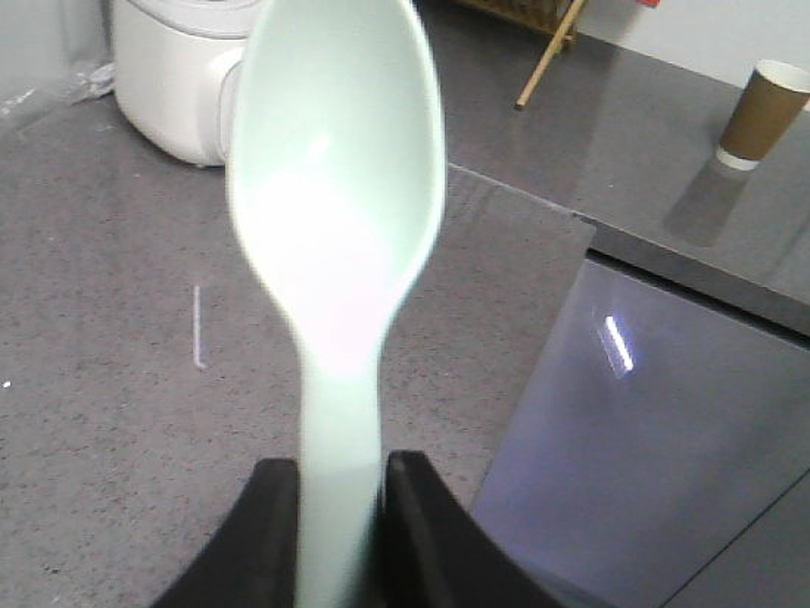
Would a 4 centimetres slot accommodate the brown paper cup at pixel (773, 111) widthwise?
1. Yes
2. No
2
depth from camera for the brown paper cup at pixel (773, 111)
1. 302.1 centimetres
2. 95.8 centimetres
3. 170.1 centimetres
2
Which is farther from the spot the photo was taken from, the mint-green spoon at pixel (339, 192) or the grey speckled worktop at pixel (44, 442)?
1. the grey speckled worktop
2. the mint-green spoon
1
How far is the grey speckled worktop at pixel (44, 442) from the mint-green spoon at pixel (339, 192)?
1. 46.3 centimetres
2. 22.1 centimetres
1
